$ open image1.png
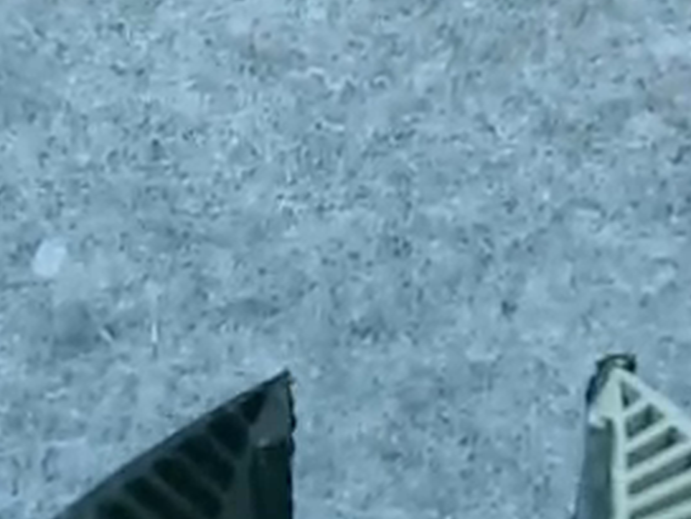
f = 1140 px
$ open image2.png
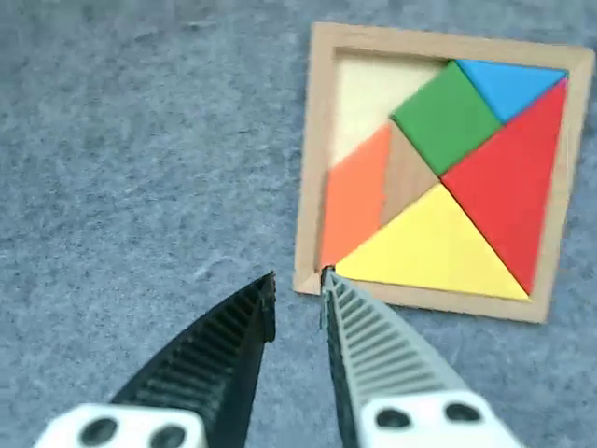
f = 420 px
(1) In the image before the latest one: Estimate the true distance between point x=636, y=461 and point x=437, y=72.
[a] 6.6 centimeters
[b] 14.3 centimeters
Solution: a
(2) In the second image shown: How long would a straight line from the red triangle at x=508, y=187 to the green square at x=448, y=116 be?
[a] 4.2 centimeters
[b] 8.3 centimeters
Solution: a
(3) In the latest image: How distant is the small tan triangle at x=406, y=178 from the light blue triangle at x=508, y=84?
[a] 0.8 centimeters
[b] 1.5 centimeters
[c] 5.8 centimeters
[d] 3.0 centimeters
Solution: c
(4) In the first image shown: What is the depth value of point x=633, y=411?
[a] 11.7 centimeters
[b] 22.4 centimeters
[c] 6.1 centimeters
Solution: a
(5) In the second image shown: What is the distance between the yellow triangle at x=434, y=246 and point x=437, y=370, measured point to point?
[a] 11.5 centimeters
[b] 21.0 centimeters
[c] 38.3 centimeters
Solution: a
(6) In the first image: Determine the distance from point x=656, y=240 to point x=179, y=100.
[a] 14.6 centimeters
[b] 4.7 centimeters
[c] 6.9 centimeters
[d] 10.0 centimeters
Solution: c
